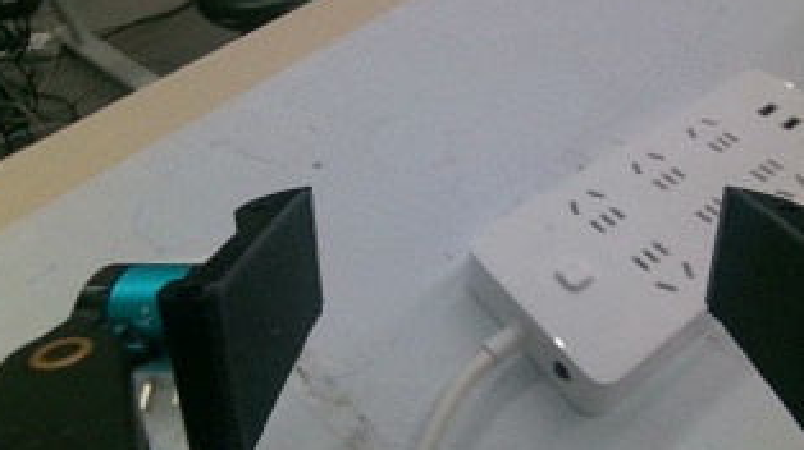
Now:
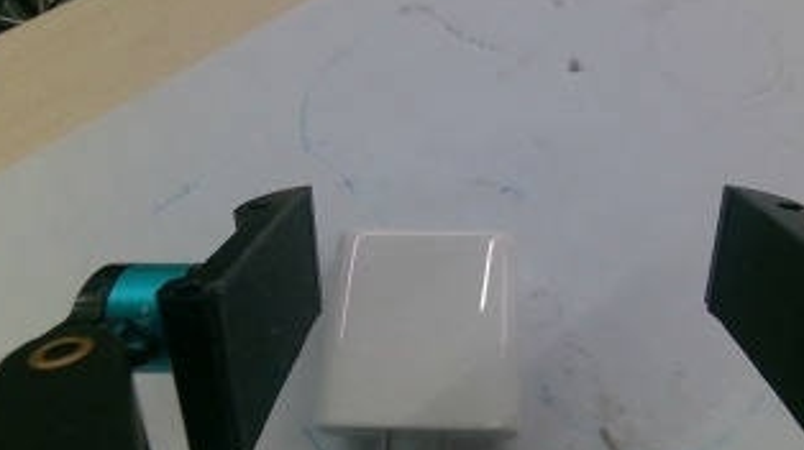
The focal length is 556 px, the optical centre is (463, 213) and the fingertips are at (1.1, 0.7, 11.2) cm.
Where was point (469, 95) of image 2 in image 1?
[246, 190]
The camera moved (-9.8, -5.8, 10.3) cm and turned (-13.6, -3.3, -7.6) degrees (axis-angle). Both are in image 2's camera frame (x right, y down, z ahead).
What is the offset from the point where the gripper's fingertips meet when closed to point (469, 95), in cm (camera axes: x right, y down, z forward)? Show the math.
Match in image 1: (246, 190)
Lens distortion: small
Corrected for the turn = (246, 190) rotated by (13.6, 3.3, 7.6) degrees = (287, 28)
Disparity in x = 287 - 469 = -182 px
Pixels from centre = 287 - 463 = -176 px
Depth = (focal length * move right - pixels from centre * move ahead) / disparity = (556 * (-9.8) - (-176) * 10.3) / (-182) = (-5448.8 - (-1812.8)) / (-182) = -3636 / (-182) = 20.0 cm
Right of the camera = (x - centre x) * depth / focal length = (469 - 463) * 20.0 / 556 = 0.2 cm
Down from the camera = (y - centre y) * depth / focal length = (95 - 213) * 20.0 / 556 = -4.2 cm
Offset = (right, down, depth) - fingertips = (0.2, -4.2, 20.0) - (1.1, 0.7, 11.2) = (-0.9, -4.9, 8.8) cm
If I closed now, would that point be between the fingertips? no
